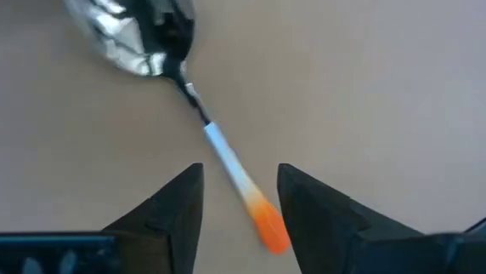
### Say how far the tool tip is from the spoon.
0.080 m

